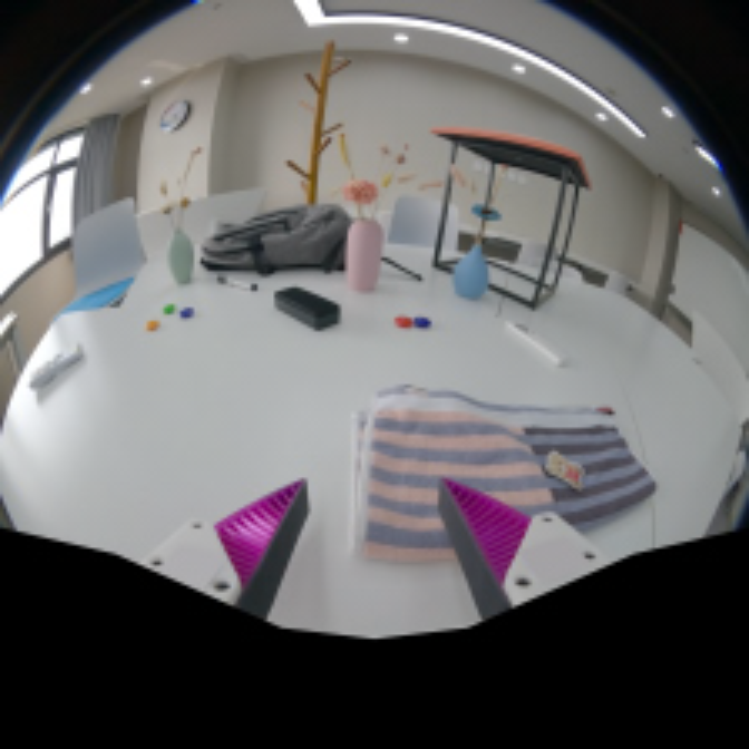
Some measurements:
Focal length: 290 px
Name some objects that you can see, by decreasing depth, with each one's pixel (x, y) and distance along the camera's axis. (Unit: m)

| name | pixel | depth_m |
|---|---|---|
| wooden coat rack | [319, 135] | 0.918 |
| gray backpack | [302, 235] | 0.658 |
| blue vase | [473, 269] | 0.613 |
| green vase | [178, 252] | 0.558 |
| pink vase | [366, 239] | 0.548 |
| pink flower | [359, 192] | 0.469 |
| striped folded cloth | [412, 439] | 0.272 |

